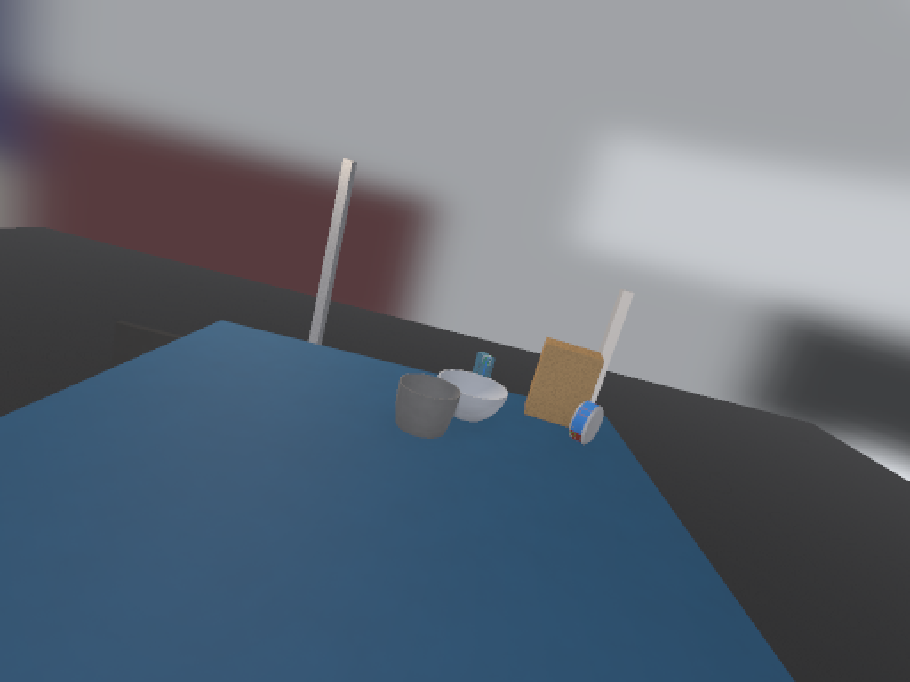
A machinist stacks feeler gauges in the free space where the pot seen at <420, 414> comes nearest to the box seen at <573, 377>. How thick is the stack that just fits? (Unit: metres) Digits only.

0.232

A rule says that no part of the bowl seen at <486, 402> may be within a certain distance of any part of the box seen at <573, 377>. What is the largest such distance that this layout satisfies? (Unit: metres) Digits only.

0.083

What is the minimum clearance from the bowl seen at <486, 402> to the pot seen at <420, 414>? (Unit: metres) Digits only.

0.011

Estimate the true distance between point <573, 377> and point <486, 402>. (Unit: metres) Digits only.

0.231

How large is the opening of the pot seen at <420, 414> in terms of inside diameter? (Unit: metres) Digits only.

0.108

